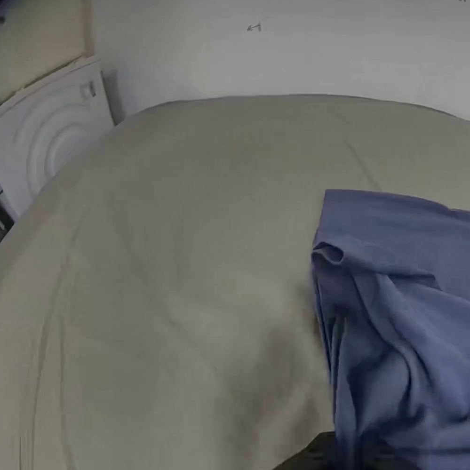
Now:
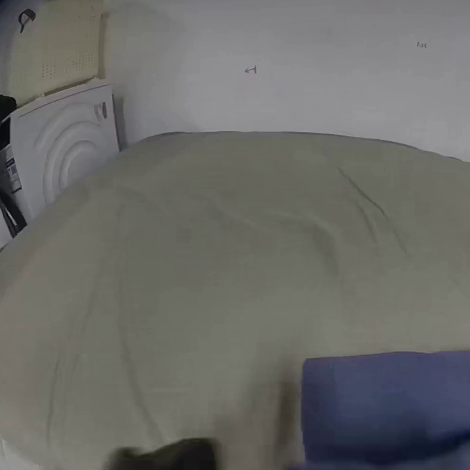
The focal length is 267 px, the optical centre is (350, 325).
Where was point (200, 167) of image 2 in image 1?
[178, 150]
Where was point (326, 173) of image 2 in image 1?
[331, 153]
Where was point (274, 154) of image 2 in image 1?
[272, 125]
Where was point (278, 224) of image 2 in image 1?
[242, 251]
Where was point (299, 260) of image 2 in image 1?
[259, 327]
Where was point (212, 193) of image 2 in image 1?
[176, 192]
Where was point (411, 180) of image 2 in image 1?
[446, 162]
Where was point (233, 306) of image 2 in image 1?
[165, 410]
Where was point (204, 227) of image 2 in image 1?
[151, 256]
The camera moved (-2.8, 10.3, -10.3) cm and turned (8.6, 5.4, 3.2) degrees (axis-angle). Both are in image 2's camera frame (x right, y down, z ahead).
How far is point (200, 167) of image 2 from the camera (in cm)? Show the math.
In image 1: (178, 150)
Lens distortion: too large to triangulate
Estimated depth: about 45.7 cm
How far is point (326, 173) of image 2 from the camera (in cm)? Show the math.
In image 1: (331, 153)
Lens distortion: too large to triangulate
Estimated depth: about 47.6 cm
